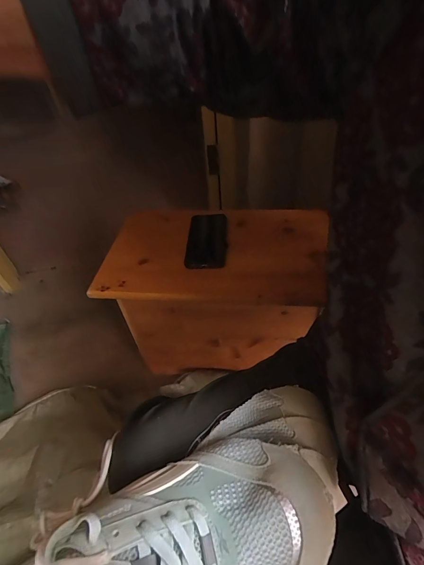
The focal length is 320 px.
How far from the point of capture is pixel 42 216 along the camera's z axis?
5.067 ft

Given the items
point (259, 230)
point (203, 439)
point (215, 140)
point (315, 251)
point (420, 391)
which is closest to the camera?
point (420, 391)

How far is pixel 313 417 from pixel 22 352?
2.886ft

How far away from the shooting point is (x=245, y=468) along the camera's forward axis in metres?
0.246

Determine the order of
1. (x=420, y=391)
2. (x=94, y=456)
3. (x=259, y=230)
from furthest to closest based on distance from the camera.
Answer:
(x=94, y=456)
(x=259, y=230)
(x=420, y=391)

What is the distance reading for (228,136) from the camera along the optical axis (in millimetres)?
913

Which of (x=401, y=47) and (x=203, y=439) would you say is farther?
(x=203, y=439)

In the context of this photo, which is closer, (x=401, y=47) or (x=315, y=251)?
(x=401, y=47)

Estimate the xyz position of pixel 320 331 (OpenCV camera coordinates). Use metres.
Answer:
(0.140, 0.063, 0.412)

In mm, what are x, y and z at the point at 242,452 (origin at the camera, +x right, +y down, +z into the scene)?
(25, 137, 257)

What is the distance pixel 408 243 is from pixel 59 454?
2.714 feet

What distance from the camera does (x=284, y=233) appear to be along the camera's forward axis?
2.111 feet

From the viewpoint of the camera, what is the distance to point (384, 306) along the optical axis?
22.3 cm

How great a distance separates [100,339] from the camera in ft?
3.052

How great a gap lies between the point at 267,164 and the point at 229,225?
0.272 m

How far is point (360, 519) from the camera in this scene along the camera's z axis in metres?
0.327

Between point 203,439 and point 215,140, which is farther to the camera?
point 215,140

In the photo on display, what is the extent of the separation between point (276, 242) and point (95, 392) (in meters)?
0.575

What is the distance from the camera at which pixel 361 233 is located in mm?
247

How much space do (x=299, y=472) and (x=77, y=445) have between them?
67.8cm

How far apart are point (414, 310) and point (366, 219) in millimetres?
75

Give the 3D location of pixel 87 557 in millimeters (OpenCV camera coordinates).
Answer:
(-79, 174, 202)

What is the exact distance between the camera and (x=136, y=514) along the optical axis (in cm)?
22.1
